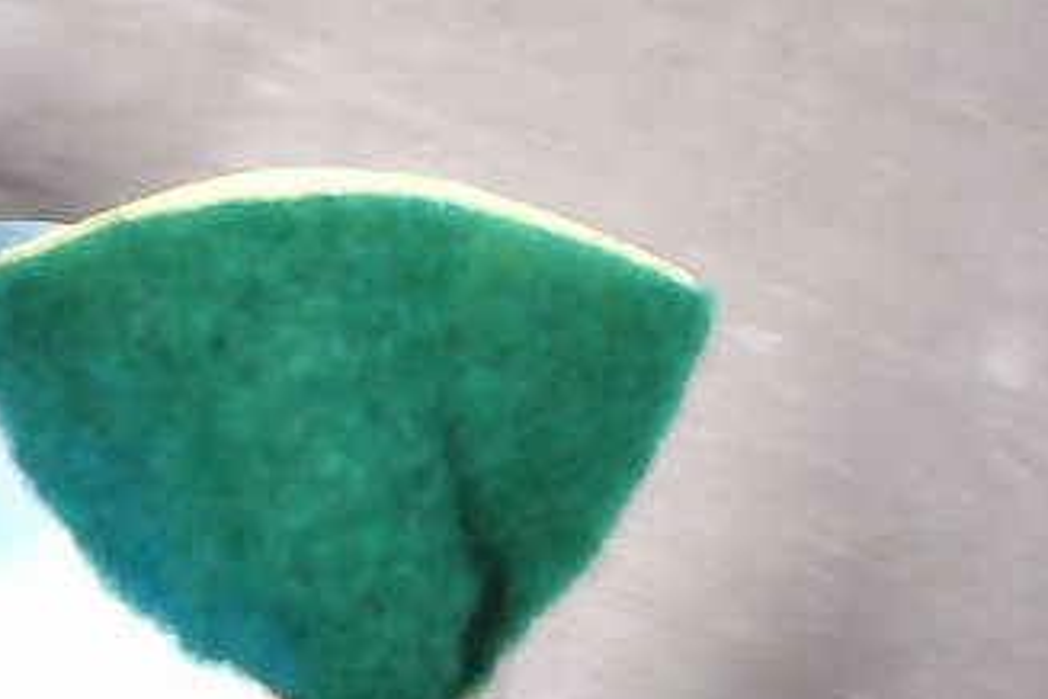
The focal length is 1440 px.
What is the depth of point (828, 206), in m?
0.47
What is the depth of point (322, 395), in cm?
10.8
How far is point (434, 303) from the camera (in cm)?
11.2
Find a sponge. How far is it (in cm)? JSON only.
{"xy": [334, 412], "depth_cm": 10.8}
